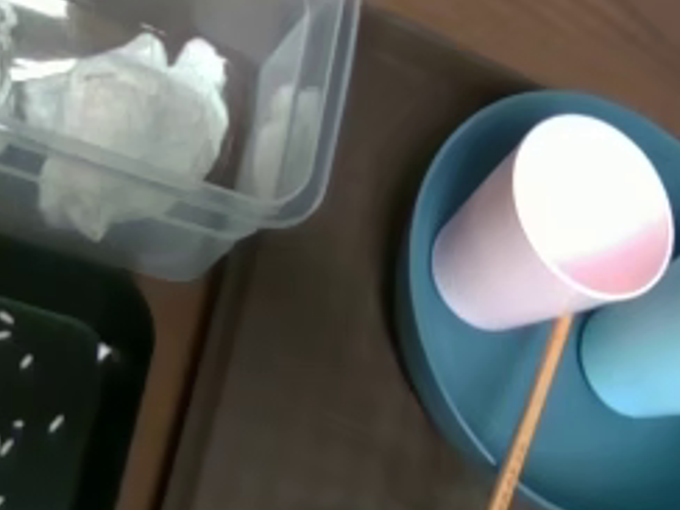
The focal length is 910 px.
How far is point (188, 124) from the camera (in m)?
0.369
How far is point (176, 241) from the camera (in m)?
0.334
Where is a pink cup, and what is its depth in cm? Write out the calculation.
Pixel: (553, 243)
Edges: (479, 328), (643, 152)
Apparent span = √((643 - 479)² + (328 - 152)²) = 241 px
Actual span ≈ 9.8 cm
Depth = focal length × actual span / apparent span = 910 × 9.8 / 241 = 37.0 cm
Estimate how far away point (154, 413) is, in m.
0.360
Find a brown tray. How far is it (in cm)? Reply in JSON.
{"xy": [324, 497], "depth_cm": 37.8}
